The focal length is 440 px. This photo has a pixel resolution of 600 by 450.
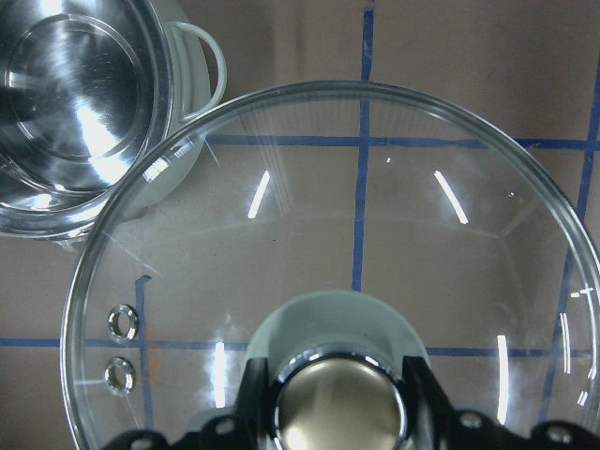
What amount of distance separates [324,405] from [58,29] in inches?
16.39

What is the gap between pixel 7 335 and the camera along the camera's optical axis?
50.4 cm

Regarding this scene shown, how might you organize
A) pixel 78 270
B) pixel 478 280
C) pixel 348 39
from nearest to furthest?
pixel 78 270
pixel 348 39
pixel 478 280

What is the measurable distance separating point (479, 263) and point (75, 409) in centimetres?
40.1

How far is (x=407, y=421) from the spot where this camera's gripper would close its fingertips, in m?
0.033

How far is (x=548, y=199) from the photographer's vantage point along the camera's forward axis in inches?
8.12

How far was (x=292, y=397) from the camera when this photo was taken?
13.6cm

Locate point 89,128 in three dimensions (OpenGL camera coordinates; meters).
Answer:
(-0.201, 0.091, -0.412)

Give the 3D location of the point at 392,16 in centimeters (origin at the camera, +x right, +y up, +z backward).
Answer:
(8.8, 20.3, -42.4)

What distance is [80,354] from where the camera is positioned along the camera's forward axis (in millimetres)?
206

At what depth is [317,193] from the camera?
460mm

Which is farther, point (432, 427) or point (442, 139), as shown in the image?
point (442, 139)

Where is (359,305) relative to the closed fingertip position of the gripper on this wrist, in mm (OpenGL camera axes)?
(10, 27, -4)

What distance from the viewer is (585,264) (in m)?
0.206

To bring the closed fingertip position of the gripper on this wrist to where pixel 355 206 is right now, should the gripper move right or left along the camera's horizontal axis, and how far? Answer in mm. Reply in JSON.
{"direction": "right", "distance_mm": 45}

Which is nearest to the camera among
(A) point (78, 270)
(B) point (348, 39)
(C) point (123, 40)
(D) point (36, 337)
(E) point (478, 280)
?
(A) point (78, 270)

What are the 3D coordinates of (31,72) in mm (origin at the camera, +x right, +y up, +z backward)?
(-251, 141, -402)

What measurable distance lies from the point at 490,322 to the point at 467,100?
0.240 metres

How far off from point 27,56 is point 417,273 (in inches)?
17.29

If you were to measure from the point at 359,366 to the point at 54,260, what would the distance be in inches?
17.90

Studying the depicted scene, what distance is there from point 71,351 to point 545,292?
1.473ft

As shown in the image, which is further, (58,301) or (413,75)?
(58,301)

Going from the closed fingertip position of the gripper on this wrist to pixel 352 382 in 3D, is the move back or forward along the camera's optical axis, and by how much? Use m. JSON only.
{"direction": "back", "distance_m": 0.024}

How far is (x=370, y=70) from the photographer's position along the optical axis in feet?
1.427

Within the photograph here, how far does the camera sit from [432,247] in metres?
0.469

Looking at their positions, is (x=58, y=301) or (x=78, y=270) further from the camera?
(x=58, y=301)

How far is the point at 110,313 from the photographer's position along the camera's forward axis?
22.8cm
